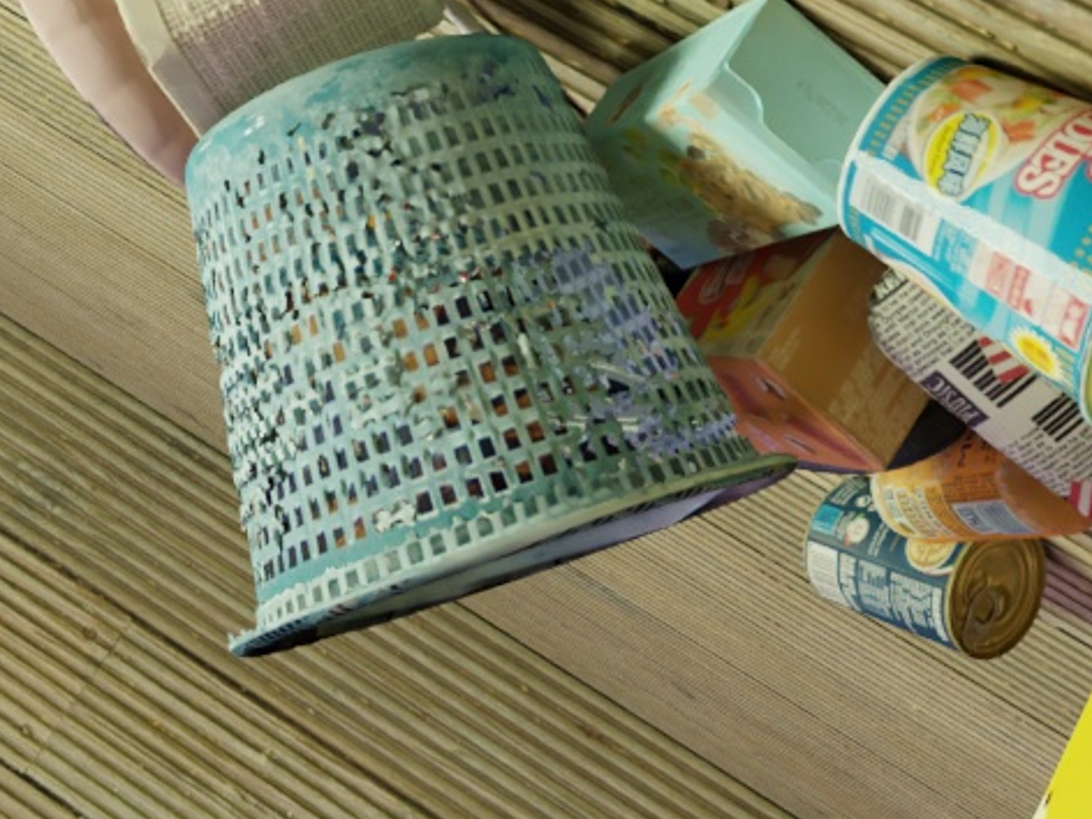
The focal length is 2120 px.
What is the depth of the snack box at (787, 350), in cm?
87.9
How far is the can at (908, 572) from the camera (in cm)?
114.7
